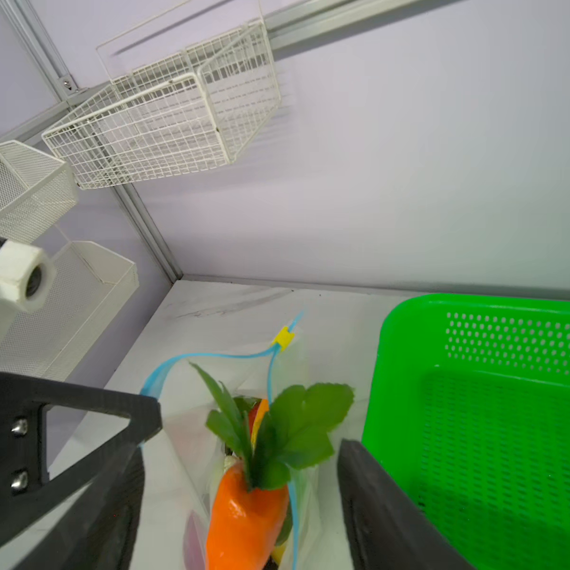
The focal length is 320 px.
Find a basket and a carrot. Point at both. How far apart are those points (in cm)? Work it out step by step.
Basket: at (527, 420), depth ≈ 35.2 cm
Carrot: at (245, 513), depth ≈ 15.3 cm
Offset in the image plane ≈ 31.9 cm
Depth offset = 35.2 − 15.3 = 19.9 cm
Total distance = √(offset in the image plane² + depth offset²) = √(31.9² + 19.9²) = 37.6 cm
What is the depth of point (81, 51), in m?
0.511
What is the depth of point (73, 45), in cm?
51.1
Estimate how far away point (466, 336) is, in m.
0.388
